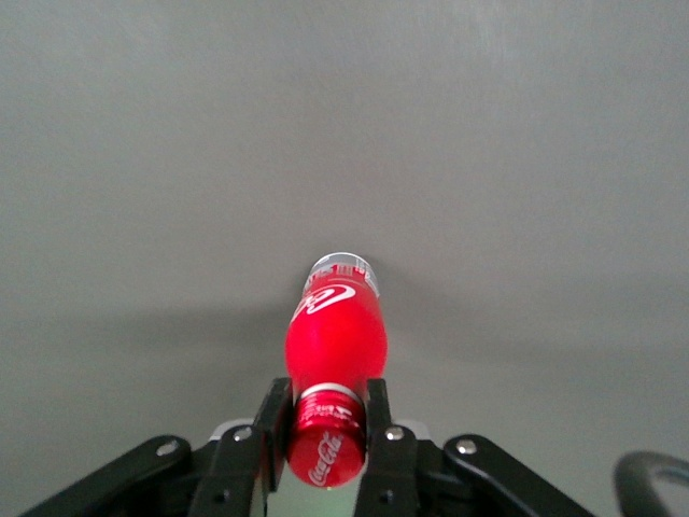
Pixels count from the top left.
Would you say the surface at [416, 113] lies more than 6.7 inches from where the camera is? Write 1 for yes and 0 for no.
1
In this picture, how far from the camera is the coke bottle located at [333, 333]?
Its depth is about 7 inches.
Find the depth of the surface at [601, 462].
Approximately 15 inches.
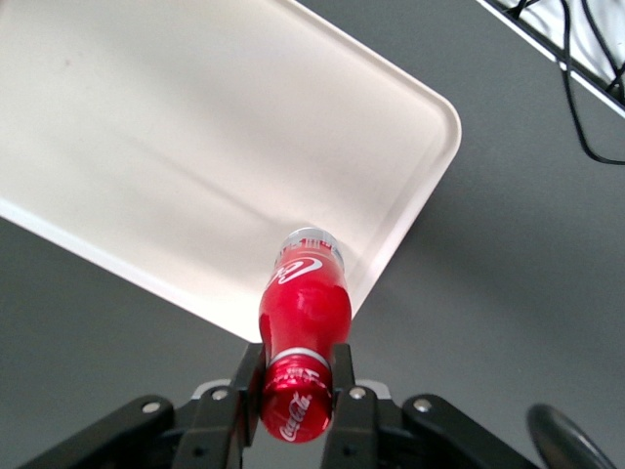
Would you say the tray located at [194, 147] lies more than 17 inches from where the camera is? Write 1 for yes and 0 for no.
0
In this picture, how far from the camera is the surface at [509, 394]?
Its depth is about 15 inches.
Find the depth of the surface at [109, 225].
Approximately 12 inches.
